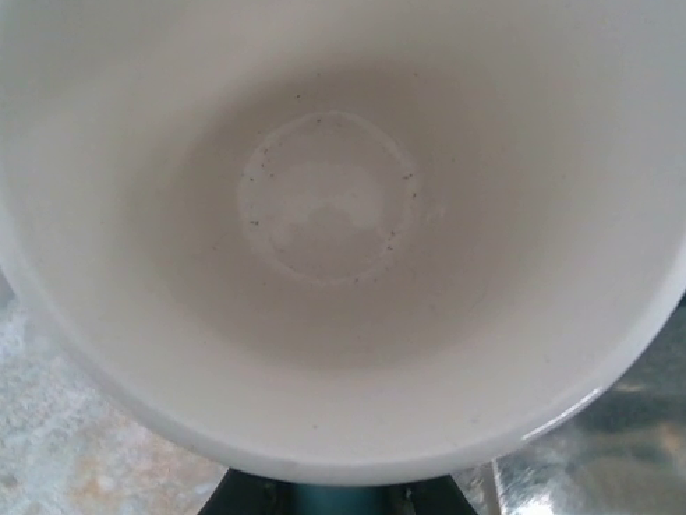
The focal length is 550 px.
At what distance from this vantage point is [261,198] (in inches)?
6.10

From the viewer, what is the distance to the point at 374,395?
7.4cm

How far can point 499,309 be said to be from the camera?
0.271 ft

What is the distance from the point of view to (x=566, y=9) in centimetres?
7.2

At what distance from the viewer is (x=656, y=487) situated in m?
0.201

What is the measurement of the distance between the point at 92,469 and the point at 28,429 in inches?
1.08

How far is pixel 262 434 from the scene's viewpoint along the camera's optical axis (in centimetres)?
6.1

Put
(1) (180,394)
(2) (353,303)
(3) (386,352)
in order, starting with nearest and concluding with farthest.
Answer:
(1) (180,394) < (3) (386,352) < (2) (353,303)

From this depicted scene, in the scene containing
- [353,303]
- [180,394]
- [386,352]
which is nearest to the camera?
[180,394]

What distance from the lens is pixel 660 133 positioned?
0.210ft

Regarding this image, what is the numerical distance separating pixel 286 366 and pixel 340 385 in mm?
11

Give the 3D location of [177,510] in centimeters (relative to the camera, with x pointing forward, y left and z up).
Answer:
(19.4, 5.9, -8.9)

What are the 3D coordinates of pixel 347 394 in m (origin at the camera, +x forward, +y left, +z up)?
(0.075, -0.001, -0.018)

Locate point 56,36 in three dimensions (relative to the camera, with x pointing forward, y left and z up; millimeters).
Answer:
(69, 37, 29)

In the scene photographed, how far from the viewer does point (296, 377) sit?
8.1 centimetres

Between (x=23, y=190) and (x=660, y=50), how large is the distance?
0.077 meters

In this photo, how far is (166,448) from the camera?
0.640 ft

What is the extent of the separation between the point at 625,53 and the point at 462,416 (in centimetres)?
4.9

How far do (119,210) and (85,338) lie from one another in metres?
0.032

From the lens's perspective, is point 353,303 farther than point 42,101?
Yes

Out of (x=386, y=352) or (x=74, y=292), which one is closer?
(x=74, y=292)

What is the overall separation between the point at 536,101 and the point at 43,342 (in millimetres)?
186

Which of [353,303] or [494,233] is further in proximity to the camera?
[353,303]
